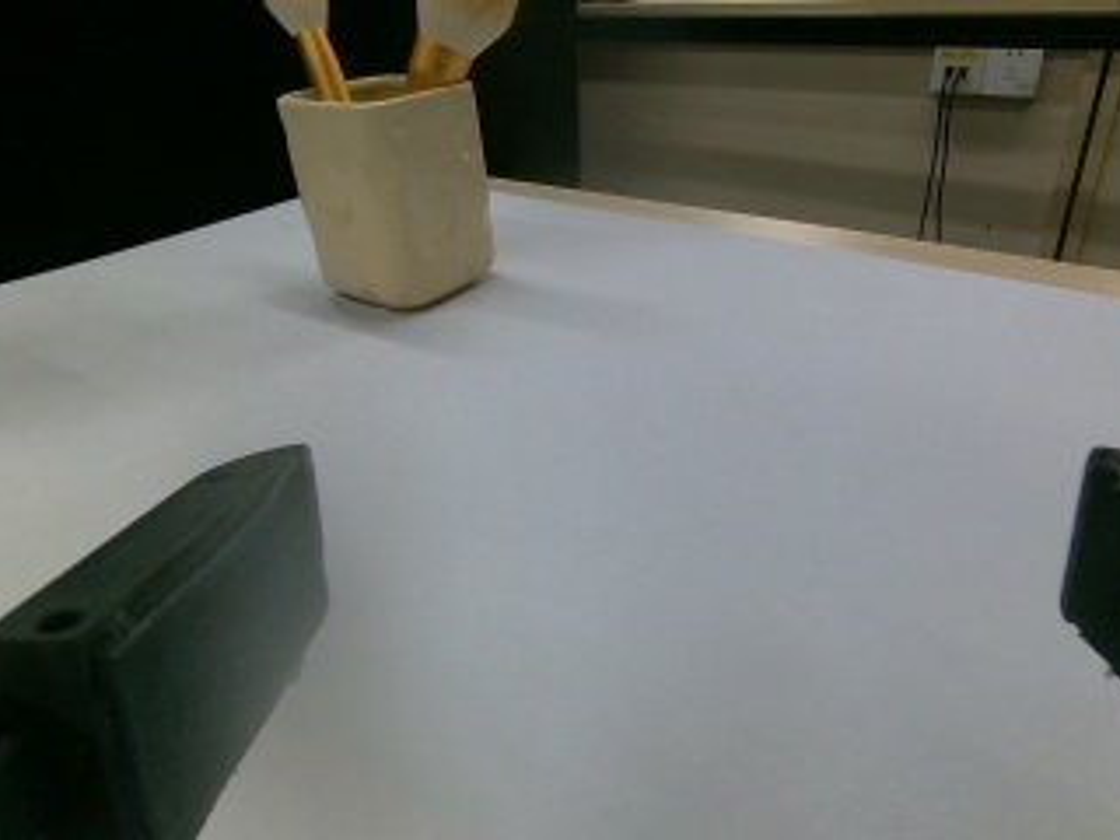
* **the cream square cup width across:** 9.6 centimeters.
* **camera depth of the brush at pixel <316, 43>:** 38.0 centimeters.
